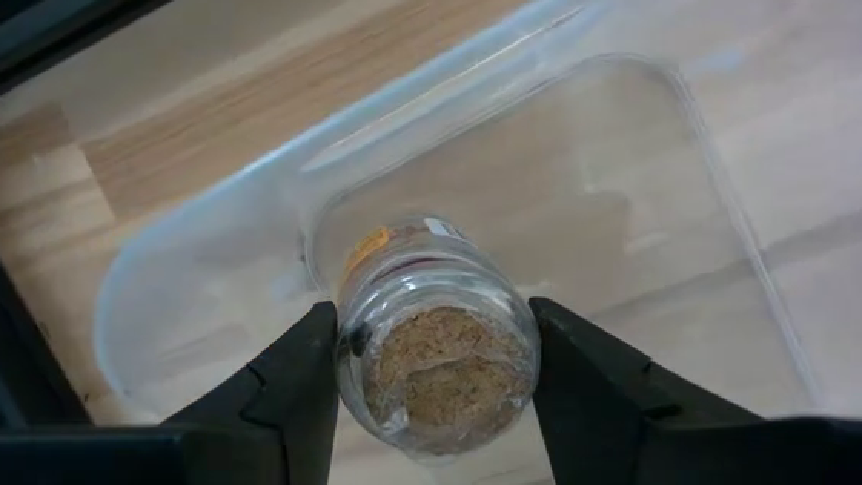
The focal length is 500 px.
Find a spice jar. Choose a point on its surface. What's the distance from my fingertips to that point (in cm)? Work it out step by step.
Where the fingertips would meet: at (430, 321), depth ≈ 11.0 cm
Spice jar: at (438, 338), depth ≈ 8.4 cm
Forward = object depth − fingertip depth = 8.4 − 11.0 = -2.6 cm
Right of the fingertips ≈ -0.1 cm
Down from the fingertips ≈ -0.2 cm
Total distance = √(forward² + right² + down²) = √((-2.6)² + (-0.1)² + (-0.2)²) = 2.6 cm
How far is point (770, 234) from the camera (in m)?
0.14
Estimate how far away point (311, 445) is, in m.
0.08
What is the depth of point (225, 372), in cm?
16.7
